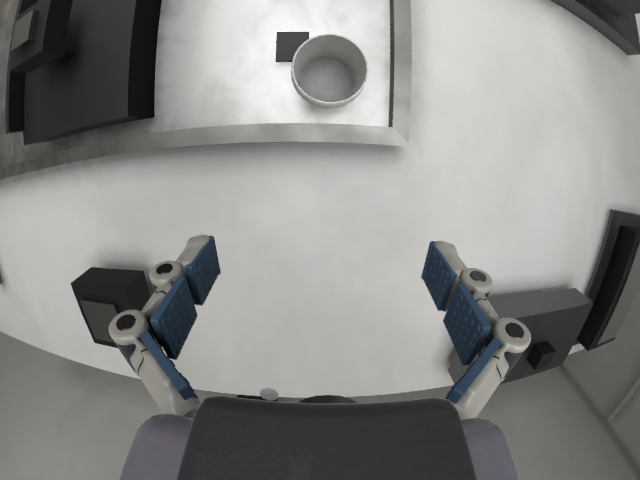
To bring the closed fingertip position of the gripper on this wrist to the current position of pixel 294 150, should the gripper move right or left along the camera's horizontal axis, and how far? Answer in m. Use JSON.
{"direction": "left", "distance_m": 0.032}

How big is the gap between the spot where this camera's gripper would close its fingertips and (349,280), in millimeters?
262

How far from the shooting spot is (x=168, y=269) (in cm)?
10.5

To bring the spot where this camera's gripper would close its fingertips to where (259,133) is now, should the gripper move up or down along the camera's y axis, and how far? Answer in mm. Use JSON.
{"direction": "up", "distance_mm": 121}

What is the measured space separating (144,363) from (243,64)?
1.013 ft

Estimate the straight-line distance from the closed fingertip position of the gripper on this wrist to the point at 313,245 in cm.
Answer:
23.3

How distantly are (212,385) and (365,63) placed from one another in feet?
1.849

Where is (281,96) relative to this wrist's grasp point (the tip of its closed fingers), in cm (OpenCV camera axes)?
(-4.3, -16.7, 14.5)

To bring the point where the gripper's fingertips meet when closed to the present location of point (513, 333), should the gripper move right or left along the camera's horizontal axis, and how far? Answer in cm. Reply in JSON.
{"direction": "right", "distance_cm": 6.4}

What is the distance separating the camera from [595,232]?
0.383 meters

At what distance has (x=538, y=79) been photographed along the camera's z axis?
288 mm

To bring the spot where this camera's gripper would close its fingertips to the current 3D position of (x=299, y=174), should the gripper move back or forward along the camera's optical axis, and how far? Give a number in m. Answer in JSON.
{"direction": "forward", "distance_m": 0.199}

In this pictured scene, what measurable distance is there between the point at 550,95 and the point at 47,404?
1.882 metres

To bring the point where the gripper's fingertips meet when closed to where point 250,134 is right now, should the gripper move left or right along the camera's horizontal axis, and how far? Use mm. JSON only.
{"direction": "left", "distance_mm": 75}

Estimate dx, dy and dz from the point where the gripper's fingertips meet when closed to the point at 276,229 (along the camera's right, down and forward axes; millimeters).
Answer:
(-57, -22, 224)

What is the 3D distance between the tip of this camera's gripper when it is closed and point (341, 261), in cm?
24.5

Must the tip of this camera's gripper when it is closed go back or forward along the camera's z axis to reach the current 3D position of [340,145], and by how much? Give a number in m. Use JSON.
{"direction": "forward", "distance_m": 0.188}

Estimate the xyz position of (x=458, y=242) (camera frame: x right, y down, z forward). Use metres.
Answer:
(0.201, 0.004, 0.378)

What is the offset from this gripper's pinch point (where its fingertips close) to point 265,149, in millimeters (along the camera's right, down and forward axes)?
(-67, -117, 187)

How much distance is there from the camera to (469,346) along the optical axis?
0.293 ft
